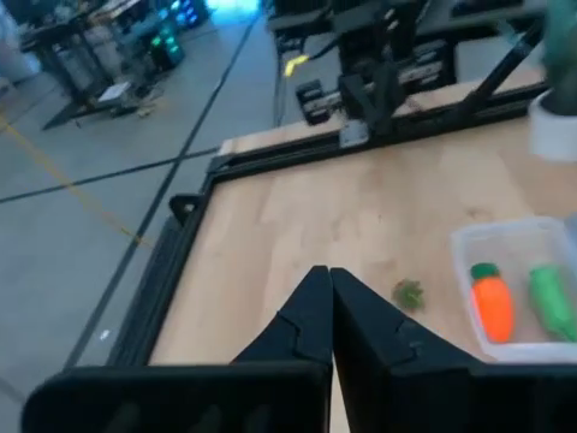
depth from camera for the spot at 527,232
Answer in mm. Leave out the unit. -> 453
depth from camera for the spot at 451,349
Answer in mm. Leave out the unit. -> 63
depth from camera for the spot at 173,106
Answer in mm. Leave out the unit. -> 3879
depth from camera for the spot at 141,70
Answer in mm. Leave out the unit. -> 4534
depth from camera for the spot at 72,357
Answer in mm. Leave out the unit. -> 1791
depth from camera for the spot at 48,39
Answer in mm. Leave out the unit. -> 3737
